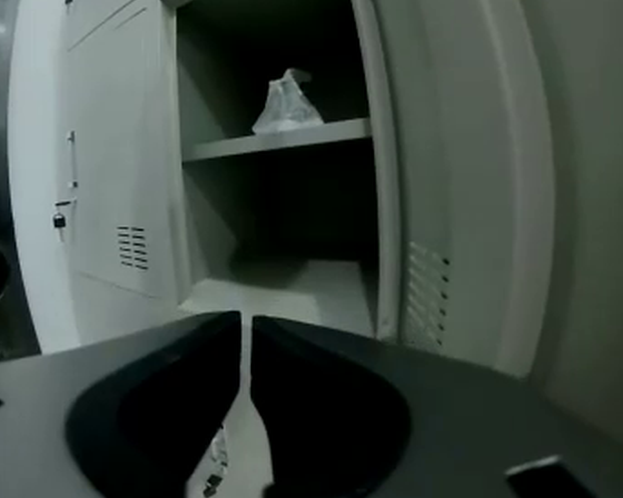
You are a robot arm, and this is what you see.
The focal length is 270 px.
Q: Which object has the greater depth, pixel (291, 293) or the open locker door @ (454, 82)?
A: Pixel (291, 293)
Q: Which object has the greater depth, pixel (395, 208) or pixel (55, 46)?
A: Pixel (55, 46)
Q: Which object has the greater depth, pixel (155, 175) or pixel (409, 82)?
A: Pixel (155, 175)
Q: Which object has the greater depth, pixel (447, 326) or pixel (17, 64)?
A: Pixel (17, 64)
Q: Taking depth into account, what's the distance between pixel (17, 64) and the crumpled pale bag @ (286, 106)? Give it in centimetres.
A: 54.3 centimeters
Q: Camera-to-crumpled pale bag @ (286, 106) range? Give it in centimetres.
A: 31.1 centimeters
